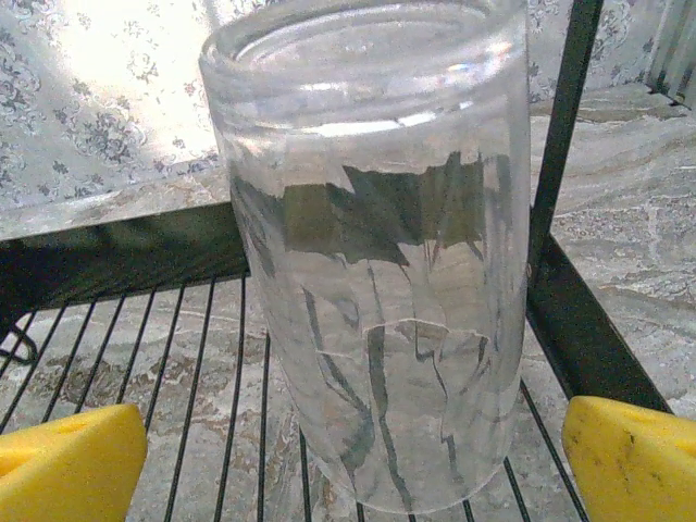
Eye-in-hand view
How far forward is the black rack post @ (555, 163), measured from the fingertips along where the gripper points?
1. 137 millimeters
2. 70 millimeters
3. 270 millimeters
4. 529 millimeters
2.
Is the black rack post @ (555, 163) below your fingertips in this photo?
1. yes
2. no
2.
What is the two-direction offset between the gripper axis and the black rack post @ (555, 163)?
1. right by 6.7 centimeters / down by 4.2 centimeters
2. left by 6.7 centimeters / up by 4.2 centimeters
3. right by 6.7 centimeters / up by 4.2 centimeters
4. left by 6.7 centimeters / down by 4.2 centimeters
3.
